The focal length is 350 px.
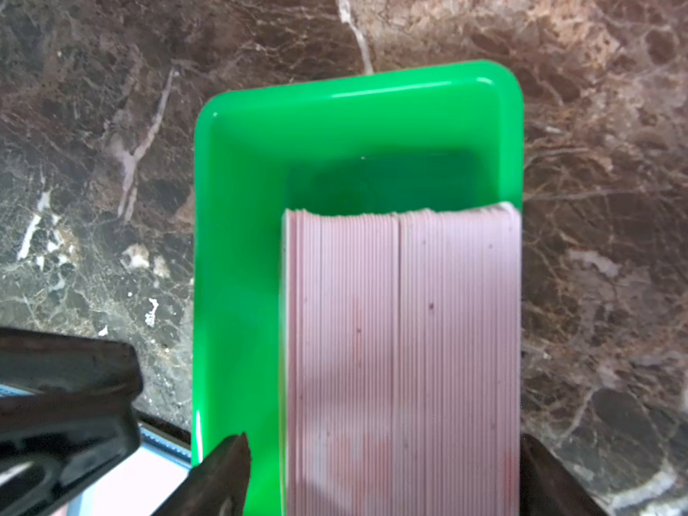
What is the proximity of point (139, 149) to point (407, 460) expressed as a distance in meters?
0.174

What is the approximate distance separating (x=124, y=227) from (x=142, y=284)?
0.028 meters

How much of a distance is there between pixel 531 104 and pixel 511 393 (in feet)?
0.307

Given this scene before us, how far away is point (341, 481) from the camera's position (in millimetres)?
81

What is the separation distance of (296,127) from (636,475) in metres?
0.152

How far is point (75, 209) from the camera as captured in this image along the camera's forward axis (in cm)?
19.2

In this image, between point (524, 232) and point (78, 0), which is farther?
point (78, 0)

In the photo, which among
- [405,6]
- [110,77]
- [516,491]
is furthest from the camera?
[110,77]

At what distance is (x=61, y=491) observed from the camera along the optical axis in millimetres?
85

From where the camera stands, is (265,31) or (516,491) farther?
(265,31)

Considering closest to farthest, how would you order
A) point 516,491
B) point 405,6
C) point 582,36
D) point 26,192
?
1. point 516,491
2. point 582,36
3. point 405,6
4. point 26,192

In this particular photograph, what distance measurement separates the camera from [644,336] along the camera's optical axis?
4.21 inches

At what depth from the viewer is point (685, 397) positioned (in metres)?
0.103

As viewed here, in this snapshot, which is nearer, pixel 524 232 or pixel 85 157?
pixel 524 232

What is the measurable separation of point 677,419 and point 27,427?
171mm

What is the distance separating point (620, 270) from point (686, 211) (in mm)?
26

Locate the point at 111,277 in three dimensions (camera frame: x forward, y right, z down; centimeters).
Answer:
(18.4, -11.2, 0.9)

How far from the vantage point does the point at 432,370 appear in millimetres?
79

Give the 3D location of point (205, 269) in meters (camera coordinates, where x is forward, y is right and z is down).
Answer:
(0.110, -0.041, 0.003)

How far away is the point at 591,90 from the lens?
0.111 m

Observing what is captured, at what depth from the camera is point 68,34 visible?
0.193 m

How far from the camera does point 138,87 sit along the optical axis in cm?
17.7

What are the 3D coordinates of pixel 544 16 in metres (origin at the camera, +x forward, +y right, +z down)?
(0.116, 0.070, -0.078)
